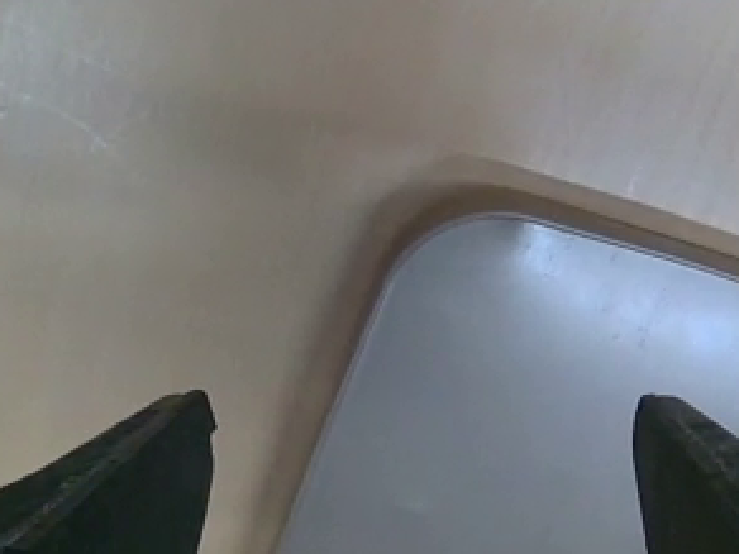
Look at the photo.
What's the camera depth reading for the point at (608,99) in cm? A rough figure will do.
About 18 cm
Find the depth of the point at (565,208). I need it in cm. A rough figure will do.
About 19 cm
Give the depth of the point at (137,347) relative to the camera. I need it in cm. A rough figure will do.
About 20 cm
